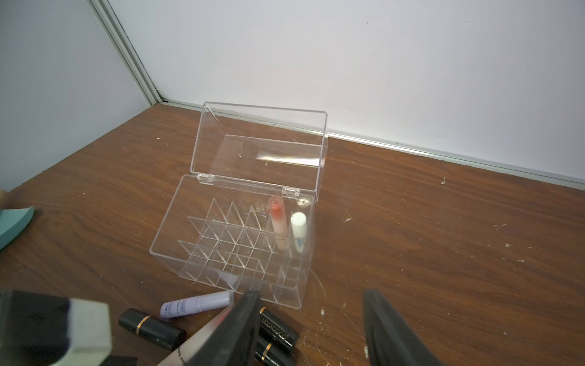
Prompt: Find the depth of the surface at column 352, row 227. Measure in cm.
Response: 33.4 cm.

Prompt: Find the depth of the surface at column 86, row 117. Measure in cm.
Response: 53.3 cm.

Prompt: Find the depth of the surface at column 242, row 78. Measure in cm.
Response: 51.6 cm.

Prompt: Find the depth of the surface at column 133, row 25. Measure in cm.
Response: 54.3 cm.

